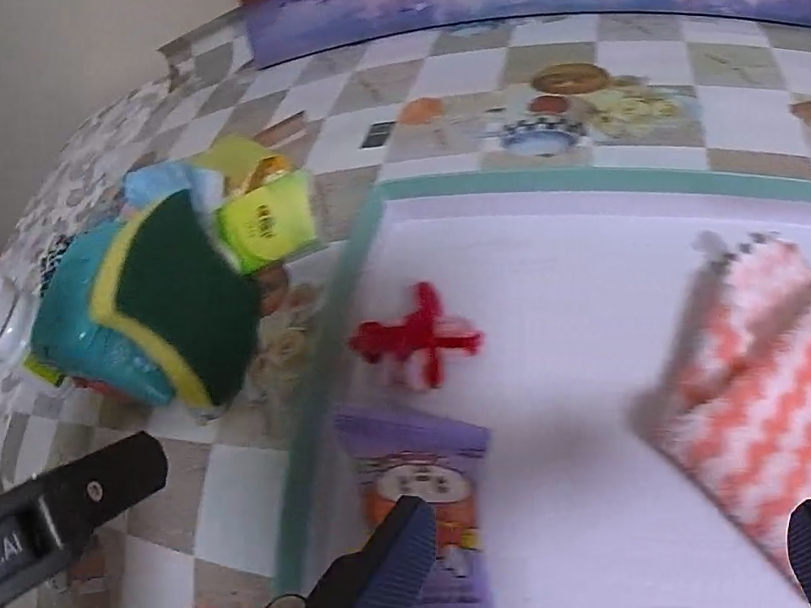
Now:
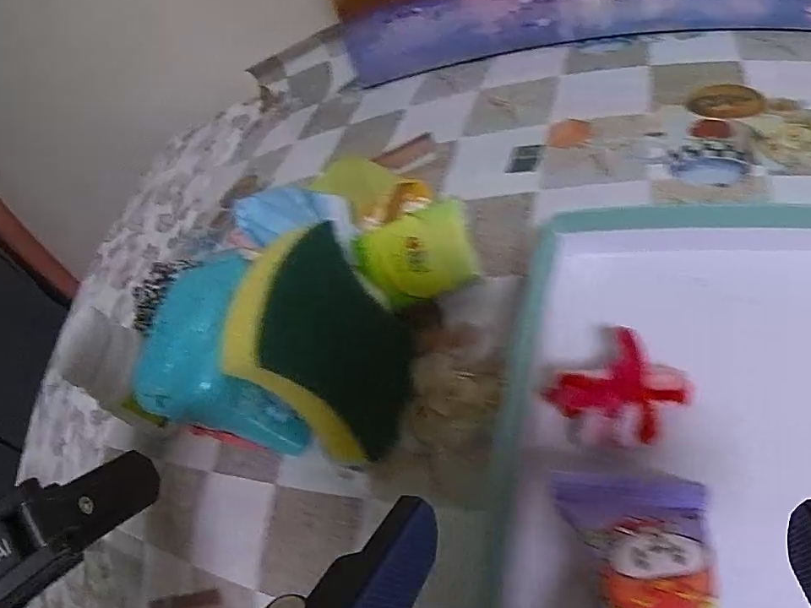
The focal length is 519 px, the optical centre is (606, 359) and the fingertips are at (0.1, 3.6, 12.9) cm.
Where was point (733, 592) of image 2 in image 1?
[505, 528]
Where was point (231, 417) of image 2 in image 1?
[104, 369]
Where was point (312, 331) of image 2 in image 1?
[167, 290]
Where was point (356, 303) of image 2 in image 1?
[209, 265]
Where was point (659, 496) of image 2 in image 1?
[438, 435]
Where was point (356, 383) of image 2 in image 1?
[205, 337]
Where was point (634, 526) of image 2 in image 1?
[407, 458]
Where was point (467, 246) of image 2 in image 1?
[309, 213]
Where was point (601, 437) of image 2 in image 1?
[392, 380]
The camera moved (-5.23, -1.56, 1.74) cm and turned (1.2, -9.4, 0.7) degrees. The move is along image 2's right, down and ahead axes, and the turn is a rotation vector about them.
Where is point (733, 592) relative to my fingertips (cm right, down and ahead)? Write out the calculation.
Same point in image 1: (505, 528)
Lens distortion: too large to triangulate
Depth by eye ≈ 17.8 cm
Right of the camera ≈ 4.8 cm
Down from the camera ≈ 8.8 cm
From the fingertips = (right, down, depth) − fingertips = (4.8, 8.8, 17.8) − (0.1, 3.6, 12.9) = (4.7, 5.2, 4.9) cm
Would closing now pinch that exact spot? no
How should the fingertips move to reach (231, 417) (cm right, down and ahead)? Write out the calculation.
Same point in image 1: (104, 369)
Lens distortion: too large to triangulate
Depth by eye ≈ 18.9 cm
Right of the camera ≈ -17.0 cm
Down from the camera ≈ 2.6 cm
From the fingertips = (right, down, depth) − fingertips = (-17.0, 2.6, 18.9) − (0.1, 3.6, 12.9) = (-17.1, -1.0, 6.0) cm
Would closing now pinch that exact spot? no
